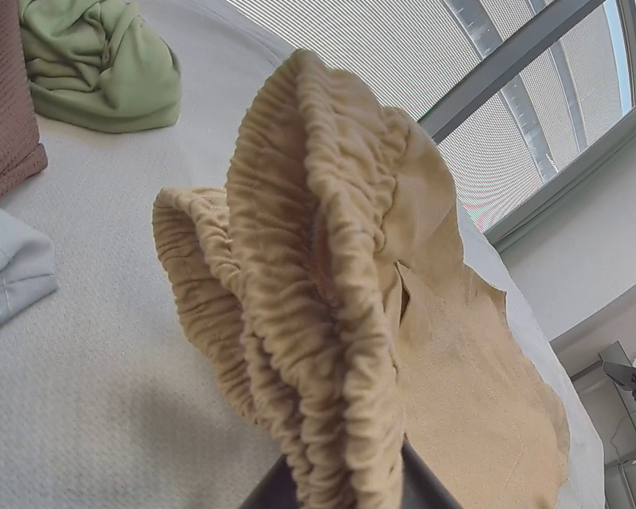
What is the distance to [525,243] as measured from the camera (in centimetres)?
173.7

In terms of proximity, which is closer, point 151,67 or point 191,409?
point 191,409

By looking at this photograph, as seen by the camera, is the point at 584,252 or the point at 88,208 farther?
the point at 584,252

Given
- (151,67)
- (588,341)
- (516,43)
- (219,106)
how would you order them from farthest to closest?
(588,341)
(516,43)
(219,106)
(151,67)

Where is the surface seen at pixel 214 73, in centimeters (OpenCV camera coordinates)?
(-9.9, -17.0, 24.1)

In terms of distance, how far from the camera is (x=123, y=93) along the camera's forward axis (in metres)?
0.114

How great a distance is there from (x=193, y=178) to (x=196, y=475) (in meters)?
0.128

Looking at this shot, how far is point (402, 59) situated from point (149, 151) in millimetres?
1330

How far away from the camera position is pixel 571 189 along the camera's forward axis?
4.857ft

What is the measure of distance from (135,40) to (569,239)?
224.6 centimetres

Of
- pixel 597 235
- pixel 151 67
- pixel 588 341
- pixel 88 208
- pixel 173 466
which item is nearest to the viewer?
pixel 173 466

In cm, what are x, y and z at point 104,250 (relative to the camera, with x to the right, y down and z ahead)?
(-7.4, -0.2, 8.8)

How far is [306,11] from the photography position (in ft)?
2.901

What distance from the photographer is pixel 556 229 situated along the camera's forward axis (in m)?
1.583

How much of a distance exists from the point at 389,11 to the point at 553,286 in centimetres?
184.0

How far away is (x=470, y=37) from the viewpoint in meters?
1.036

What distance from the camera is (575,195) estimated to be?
1.493m

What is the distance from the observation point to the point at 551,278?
5.095 feet

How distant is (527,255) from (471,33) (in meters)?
1.457

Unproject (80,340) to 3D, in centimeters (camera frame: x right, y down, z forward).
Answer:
(-6.8, 2.3, 6.7)

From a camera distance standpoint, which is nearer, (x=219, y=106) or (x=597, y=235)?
(x=219, y=106)

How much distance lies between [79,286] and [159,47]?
144mm

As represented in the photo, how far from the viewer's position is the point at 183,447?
68 millimetres
